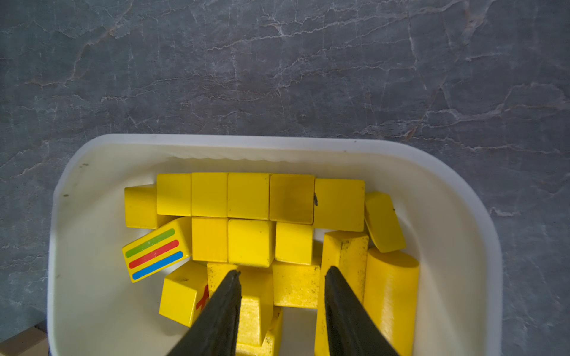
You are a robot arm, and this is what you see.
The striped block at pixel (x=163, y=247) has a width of 1.1 in.
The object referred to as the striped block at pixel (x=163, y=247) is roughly 2.3 in long.
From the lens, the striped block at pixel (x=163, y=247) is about 6.1 in away.
